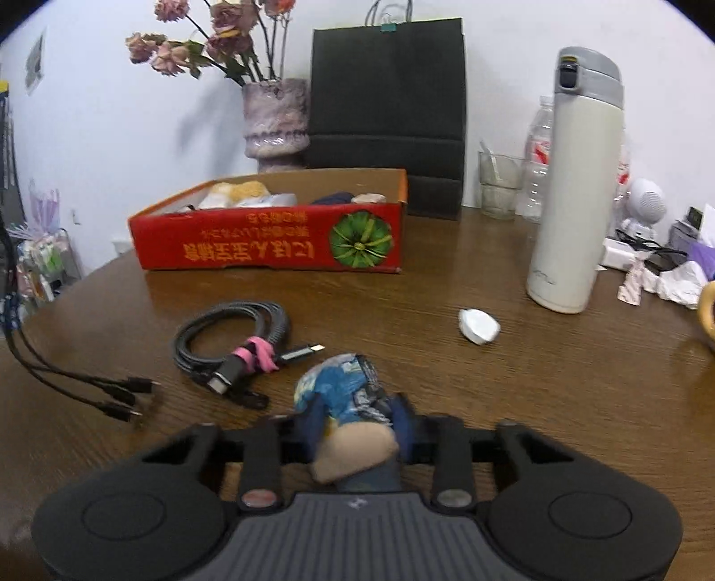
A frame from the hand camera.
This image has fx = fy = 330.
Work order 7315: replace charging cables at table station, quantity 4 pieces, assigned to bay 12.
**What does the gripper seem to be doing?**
Reaching for or grasping a small colorful item

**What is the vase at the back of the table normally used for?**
It is used to hold and display flowers.

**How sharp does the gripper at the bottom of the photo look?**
Blurry and out of focus

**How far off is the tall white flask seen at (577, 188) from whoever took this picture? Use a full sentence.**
Seen from the camera, the tall white flask seen at (577, 188) lies at a depth of 200 millimetres.

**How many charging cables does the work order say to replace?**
4 pieces

